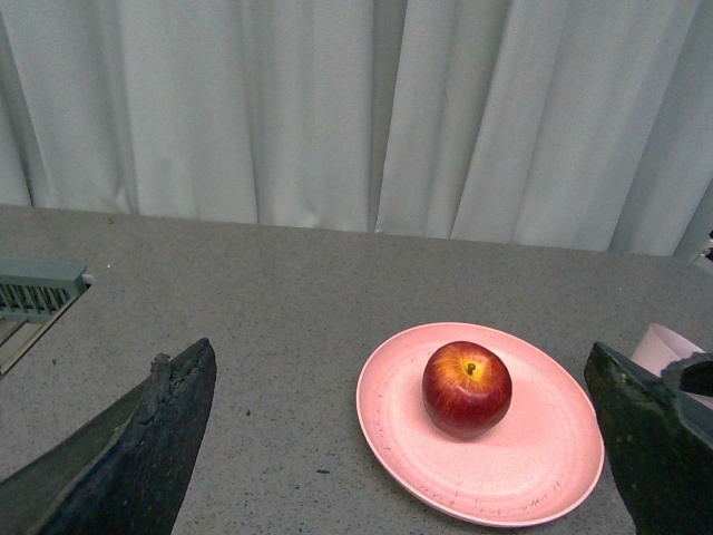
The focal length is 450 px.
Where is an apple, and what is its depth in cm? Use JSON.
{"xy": [466, 385], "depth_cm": 38.1}
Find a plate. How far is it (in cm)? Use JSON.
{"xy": [526, 473], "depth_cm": 38.4}
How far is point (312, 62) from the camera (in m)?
0.622
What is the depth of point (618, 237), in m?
0.765
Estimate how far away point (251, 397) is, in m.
0.446
